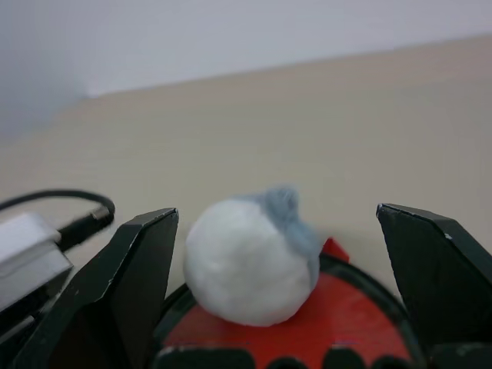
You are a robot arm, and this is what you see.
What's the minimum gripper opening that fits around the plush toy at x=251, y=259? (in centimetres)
About 7 centimetres.
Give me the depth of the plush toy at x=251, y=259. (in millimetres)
Maybe 145 millimetres.
